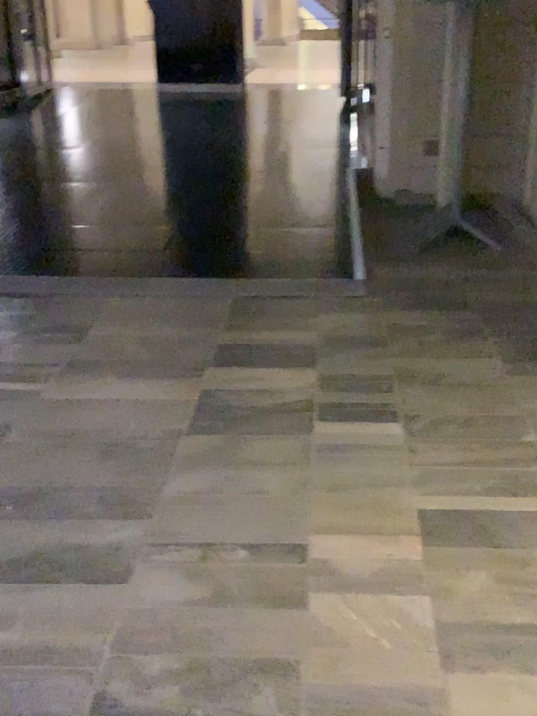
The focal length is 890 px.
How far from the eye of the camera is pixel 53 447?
2.99 meters

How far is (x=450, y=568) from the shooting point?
2299 mm

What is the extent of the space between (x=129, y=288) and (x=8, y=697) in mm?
2994

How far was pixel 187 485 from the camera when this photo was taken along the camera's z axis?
2741mm

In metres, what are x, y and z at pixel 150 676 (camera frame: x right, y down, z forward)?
(-0.26, 0.70, 1.95)

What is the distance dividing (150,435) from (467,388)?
121 centimetres

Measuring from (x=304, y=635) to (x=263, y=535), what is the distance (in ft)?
1.47

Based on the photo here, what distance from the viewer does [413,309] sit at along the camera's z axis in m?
4.28

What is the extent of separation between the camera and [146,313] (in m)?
4.28

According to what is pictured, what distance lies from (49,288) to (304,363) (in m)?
1.77

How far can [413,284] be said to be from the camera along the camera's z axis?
464 cm

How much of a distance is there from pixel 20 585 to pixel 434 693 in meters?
1.07

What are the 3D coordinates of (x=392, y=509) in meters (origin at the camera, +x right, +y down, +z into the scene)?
(0.36, 0.44, 2.58)

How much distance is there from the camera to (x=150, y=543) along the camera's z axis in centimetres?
245

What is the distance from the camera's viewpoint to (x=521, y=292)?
446cm

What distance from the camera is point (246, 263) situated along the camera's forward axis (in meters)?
4.96

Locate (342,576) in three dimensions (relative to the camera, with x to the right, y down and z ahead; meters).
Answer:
(0.19, 0.56, 2.29)
